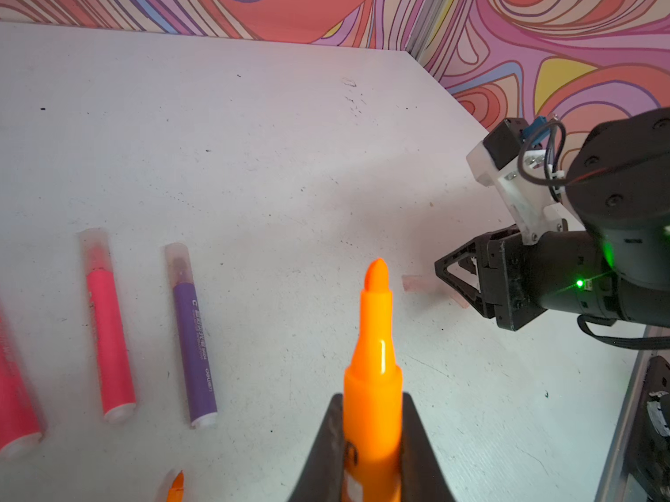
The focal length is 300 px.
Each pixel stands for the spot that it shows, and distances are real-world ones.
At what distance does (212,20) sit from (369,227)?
421mm

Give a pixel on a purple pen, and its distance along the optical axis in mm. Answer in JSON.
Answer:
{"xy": [192, 333], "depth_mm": 227}

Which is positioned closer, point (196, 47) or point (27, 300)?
point (27, 300)

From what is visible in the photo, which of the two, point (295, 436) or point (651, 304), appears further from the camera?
point (295, 436)

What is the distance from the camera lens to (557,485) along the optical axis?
9.65 inches

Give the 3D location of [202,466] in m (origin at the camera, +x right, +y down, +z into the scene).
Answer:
(-0.081, 0.126, 0.198)

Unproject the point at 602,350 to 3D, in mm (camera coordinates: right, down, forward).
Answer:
(344, 120, 348)

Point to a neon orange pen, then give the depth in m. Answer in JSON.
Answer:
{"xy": [374, 352], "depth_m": 0.071}

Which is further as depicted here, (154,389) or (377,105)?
(377,105)

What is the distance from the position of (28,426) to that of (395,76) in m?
0.684

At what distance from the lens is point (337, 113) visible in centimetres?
46.8

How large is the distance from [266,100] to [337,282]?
28.1 centimetres

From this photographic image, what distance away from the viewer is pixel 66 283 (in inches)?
9.14

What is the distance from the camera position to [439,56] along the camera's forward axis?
0.720 meters

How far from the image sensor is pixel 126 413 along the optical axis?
0.200 m

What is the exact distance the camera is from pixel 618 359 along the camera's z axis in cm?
34.8

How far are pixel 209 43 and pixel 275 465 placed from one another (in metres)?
0.517

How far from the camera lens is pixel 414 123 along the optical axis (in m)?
0.523

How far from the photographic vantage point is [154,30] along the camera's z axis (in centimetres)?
46.2
